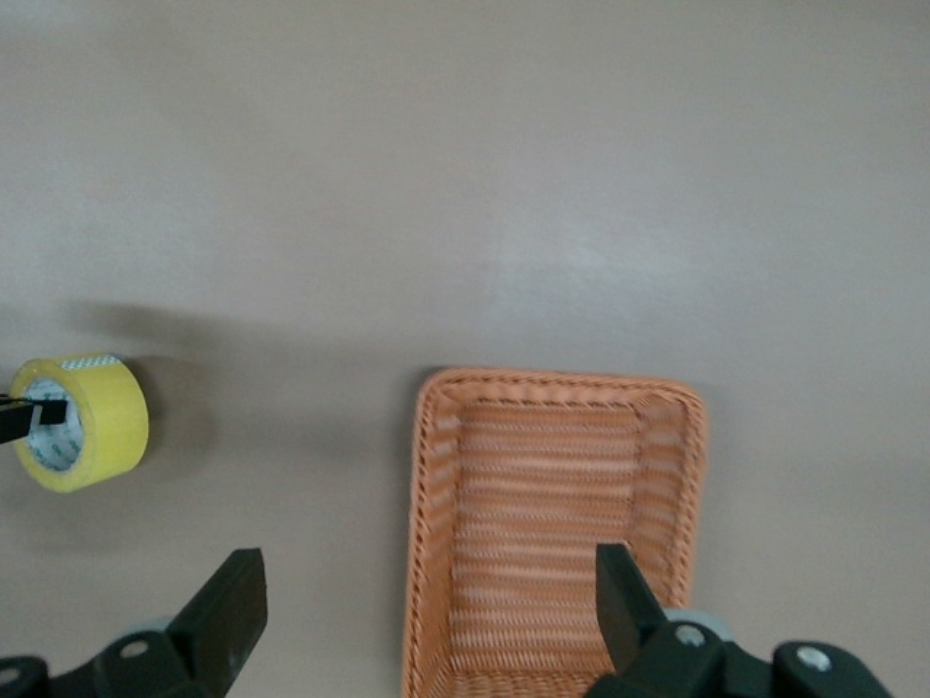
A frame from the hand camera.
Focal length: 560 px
**If this image were split down the middle into two tiles, which tile would hold the tape, right or left?
a) right
b) left**
b)

**Which side edge of the image, right or left, would the tape reach if pushed sideways along the longest route out?
a) left
b) right**
b)

